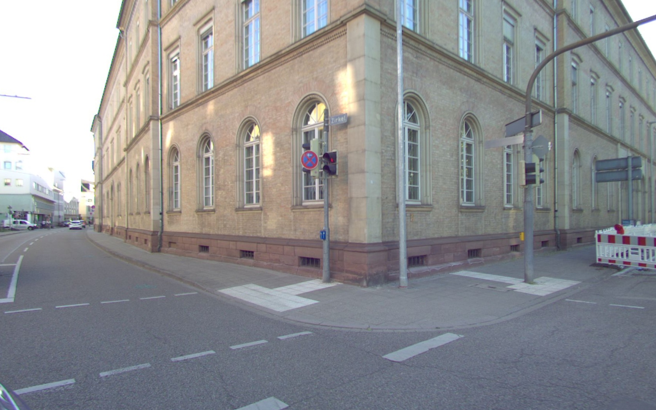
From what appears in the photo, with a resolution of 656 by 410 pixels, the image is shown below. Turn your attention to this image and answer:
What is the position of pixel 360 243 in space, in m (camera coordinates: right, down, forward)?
(0.71, 0.84, 8.55)

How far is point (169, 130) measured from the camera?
16.9 metres

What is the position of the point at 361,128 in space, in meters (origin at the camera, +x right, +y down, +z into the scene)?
(0.74, -1.63, 8.58)

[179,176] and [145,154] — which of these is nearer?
[179,176]

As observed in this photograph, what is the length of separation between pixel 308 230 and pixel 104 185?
42921mm

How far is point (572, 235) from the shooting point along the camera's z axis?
1679 centimetres

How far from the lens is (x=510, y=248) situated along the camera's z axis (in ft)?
44.1

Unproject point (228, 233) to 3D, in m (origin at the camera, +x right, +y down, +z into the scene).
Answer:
(-3.36, 0.94, 12.96)

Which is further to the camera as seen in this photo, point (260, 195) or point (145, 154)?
point (145, 154)

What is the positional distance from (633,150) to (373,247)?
26.7 m

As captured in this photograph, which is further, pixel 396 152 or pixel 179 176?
pixel 179 176

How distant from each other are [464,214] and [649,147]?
100 ft

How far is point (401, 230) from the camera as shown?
8.22m

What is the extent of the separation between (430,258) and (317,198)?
3.36 meters

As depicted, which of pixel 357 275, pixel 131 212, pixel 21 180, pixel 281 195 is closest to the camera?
pixel 357 275

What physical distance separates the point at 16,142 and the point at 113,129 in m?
50.5

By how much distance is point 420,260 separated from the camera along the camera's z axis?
399 inches

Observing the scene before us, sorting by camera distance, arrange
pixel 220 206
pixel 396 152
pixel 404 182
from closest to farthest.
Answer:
pixel 396 152 < pixel 404 182 < pixel 220 206

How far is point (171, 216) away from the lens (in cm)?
1656

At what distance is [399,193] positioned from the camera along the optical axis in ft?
30.6

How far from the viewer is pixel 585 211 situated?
18.8m

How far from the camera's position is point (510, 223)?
44.9ft

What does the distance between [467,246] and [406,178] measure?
3.09 metres
